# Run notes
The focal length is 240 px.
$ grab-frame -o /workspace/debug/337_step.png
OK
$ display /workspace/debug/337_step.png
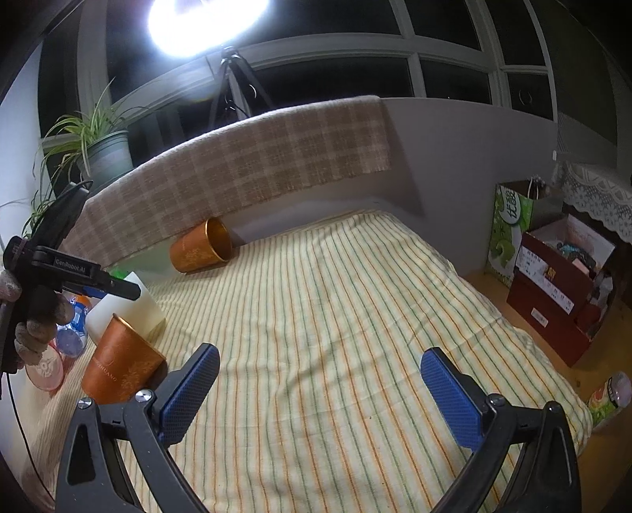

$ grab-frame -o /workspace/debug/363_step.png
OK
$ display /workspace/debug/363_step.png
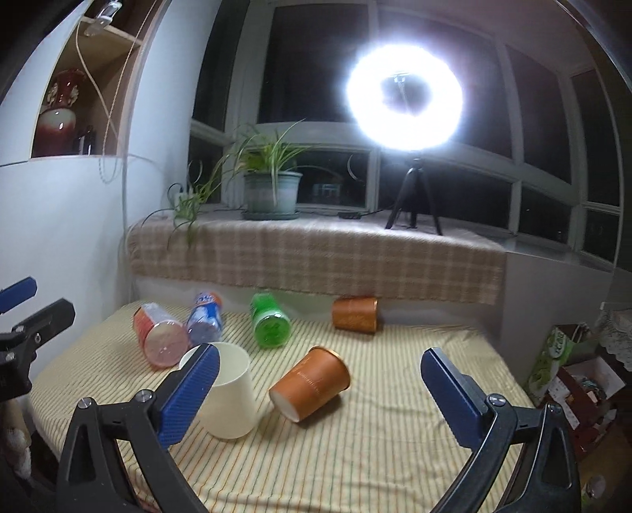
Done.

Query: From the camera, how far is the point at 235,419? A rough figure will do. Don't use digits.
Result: eight inches
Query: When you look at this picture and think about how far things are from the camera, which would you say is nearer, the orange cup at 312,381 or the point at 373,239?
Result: the orange cup at 312,381
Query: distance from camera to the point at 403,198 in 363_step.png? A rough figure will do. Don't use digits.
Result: nineteen inches
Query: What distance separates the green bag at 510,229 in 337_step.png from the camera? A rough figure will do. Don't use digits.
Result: seventeen inches
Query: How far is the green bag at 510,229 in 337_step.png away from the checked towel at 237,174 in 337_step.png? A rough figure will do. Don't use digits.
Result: twenty-three inches
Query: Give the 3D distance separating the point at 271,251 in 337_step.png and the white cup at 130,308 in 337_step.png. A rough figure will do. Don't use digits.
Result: eight inches
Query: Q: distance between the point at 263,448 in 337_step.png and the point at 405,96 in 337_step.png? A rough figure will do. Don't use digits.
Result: fifty-six inches
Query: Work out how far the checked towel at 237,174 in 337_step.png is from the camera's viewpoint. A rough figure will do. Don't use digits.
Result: thirteen inches
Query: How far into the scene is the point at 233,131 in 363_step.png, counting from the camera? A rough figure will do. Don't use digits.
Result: forty-one inches
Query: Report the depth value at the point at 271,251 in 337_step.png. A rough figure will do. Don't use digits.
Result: thirteen inches
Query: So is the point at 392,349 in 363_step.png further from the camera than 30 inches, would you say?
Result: no
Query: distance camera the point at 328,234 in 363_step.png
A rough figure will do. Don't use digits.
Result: eighteen inches
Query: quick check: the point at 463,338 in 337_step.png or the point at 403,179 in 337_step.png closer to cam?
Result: the point at 463,338 in 337_step.png
